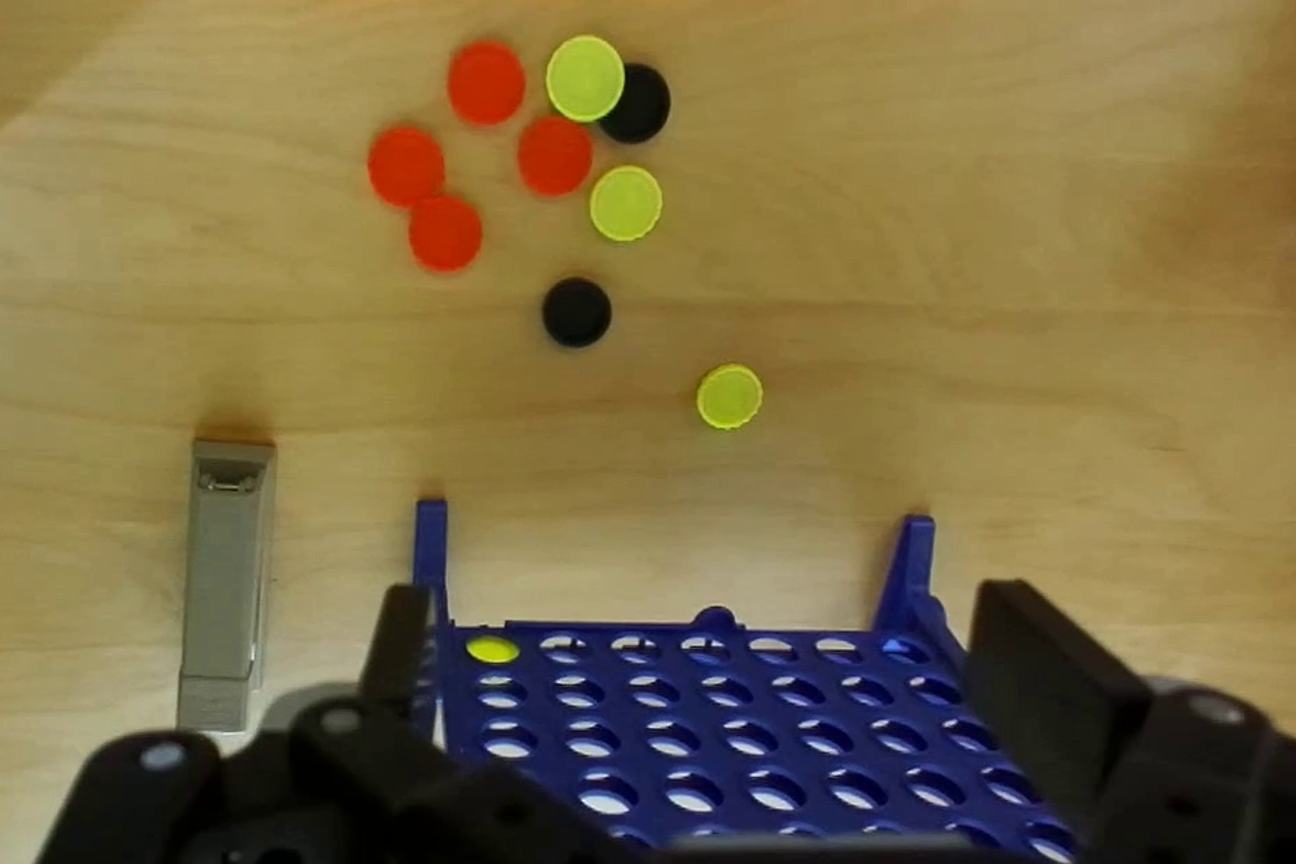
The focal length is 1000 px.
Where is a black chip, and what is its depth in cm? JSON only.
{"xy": [632, 124], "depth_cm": 42.4}
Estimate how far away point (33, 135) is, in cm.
40.2
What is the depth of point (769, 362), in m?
0.488
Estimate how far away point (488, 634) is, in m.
0.477
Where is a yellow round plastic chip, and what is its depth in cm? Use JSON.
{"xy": [626, 199], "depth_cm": 44.0}
